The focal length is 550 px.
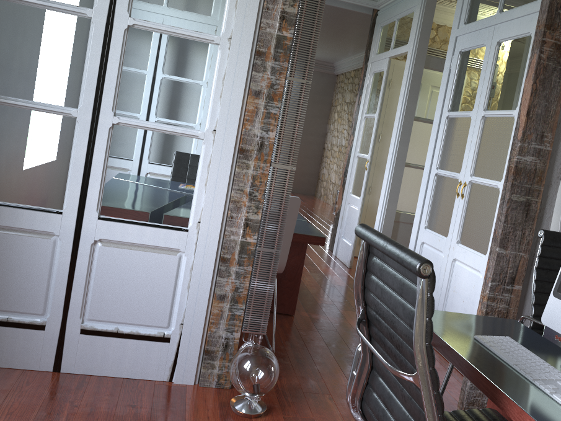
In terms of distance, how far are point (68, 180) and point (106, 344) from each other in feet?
2.51

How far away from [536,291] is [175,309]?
5.28ft

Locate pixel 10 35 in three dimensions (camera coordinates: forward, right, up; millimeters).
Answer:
(2291, -1134, 735)

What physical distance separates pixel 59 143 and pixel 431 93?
3.58m

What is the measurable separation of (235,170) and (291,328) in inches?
58.7

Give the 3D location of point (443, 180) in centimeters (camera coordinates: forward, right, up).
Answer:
(395, 118, 22)

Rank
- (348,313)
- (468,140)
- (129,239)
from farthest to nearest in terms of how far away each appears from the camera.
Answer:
(348,313) → (468,140) → (129,239)

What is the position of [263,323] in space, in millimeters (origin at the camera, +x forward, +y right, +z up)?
(2622, -78, -531)

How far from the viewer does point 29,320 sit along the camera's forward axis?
2.49 meters

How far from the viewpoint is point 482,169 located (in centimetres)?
345

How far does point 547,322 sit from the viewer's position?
1.65m

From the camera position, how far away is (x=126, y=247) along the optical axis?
2.51 meters

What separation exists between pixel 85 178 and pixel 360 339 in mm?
1446

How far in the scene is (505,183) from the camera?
2688 mm

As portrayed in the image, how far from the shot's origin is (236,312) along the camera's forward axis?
2611 mm

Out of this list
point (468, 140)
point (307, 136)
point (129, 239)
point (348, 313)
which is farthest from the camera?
point (307, 136)

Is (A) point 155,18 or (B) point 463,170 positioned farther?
(B) point 463,170

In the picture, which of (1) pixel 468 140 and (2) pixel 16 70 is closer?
(2) pixel 16 70

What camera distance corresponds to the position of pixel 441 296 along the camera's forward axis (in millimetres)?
3733

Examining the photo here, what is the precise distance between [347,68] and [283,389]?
9281 mm

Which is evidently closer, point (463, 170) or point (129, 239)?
point (129, 239)

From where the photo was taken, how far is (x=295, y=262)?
3837mm

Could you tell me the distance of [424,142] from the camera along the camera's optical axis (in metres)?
5.04
